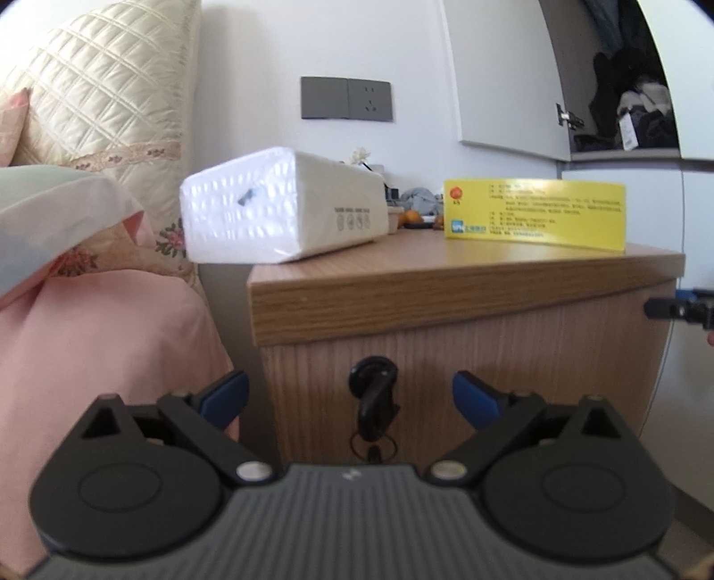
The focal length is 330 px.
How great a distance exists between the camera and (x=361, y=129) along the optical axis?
548 mm

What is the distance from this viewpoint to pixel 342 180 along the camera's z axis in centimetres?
18.9

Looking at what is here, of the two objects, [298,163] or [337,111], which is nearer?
[298,163]

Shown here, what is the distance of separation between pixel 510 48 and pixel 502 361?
2.598ft

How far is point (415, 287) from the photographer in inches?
5.20

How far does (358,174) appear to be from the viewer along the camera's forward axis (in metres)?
0.213

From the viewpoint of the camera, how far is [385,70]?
52.9cm

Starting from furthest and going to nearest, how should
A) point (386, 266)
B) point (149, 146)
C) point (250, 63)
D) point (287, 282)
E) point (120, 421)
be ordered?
point (250, 63)
point (149, 146)
point (386, 266)
point (287, 282)
point (120, 421)

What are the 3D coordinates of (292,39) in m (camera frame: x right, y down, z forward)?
(-0.115, -0.476, 0.467)

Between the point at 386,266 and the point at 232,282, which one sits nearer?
the point at 386,266

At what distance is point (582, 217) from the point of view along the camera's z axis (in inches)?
8.04

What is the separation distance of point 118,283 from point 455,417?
0.294m

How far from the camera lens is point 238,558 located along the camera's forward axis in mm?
35

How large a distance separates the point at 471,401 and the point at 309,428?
2.89 inches

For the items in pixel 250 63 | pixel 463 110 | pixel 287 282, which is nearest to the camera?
pixel 287 282

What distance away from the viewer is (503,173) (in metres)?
0.647

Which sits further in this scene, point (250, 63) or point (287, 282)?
point (250, 63)

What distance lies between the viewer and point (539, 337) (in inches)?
6.66

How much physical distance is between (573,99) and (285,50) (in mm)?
742

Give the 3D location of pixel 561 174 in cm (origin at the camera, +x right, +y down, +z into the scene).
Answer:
(53.3, -31.4, 68.6)

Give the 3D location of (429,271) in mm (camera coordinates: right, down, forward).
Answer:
(31, -10, 132)

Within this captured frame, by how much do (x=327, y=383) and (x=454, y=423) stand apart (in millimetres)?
79

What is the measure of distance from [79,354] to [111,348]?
0.088 ft
